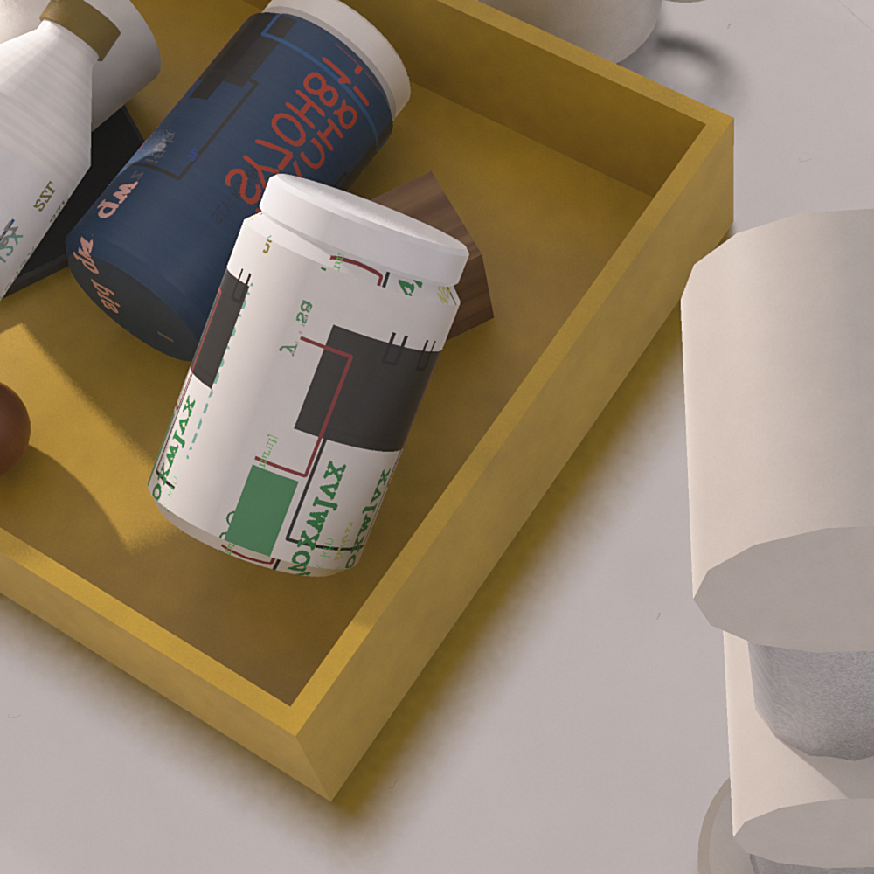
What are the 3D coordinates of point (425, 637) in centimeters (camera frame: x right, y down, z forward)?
(-0.5, 7.7, 80.8)

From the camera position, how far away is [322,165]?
868mm

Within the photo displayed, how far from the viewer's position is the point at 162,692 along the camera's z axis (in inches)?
32.57

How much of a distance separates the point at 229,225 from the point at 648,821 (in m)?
0.285

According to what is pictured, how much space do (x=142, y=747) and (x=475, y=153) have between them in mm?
298

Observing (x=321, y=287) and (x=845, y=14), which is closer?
(x=321, y=287)

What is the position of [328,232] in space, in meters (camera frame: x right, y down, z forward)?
(-0.039, -0.073, 0.750)

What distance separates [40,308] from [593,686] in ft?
0.976

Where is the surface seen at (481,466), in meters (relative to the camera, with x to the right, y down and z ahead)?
(0.016, 0.011, 0.776)

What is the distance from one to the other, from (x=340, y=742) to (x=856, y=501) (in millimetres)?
400

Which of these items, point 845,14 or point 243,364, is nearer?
point 243,364

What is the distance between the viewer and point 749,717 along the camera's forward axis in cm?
59.0

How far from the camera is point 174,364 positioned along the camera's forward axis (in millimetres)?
897

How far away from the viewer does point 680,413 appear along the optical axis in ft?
2.823

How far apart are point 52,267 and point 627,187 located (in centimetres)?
25.2

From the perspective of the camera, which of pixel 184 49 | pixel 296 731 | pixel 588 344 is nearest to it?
pixel 296 731

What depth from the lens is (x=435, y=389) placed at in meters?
0.876

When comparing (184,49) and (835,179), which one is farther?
(184,49)

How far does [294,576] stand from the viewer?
2.772ft

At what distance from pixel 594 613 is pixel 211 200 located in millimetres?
223

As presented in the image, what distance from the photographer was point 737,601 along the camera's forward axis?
1.453 feet

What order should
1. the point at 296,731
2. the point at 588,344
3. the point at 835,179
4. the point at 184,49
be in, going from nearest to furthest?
1. the point at 296,731
2. the point at 588,344
3. the point at 835,179
4. the point at 184,49

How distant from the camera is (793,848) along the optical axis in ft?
1.973
